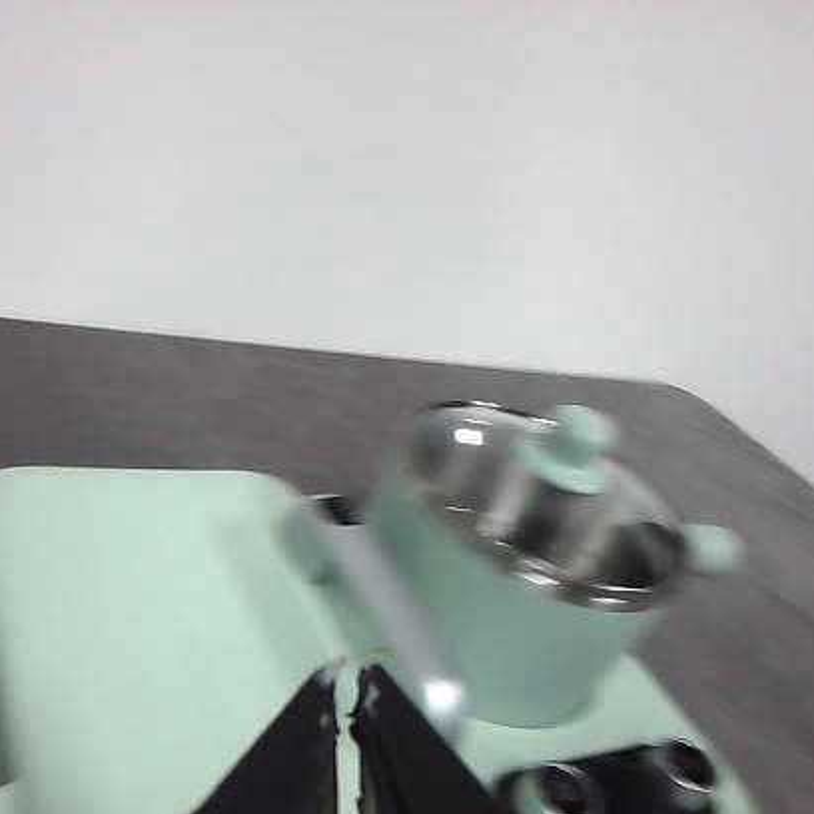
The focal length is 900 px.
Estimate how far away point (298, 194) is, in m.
0.760
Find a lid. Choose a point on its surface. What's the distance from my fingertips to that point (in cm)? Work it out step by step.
Where the fingertips would meet: pixel (355, 697), depth: about 12.3 cm
Lid: pixel (529, 487), depth: about 43.9 cm
Forward = object depth - fingertip depth = 43.9 - 12.3 = 31.6 cm
Right of the fingertips: about 8.7 cm
Down from the fingertips: about -2.6 cm
Straight-line distance = sqrt(forward^2 + right^2 + down^2) = sqrt(31.6^2 + 8.7^2 + (-2.6)^2) = 32.9 cm
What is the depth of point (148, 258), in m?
0.737
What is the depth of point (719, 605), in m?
0.726
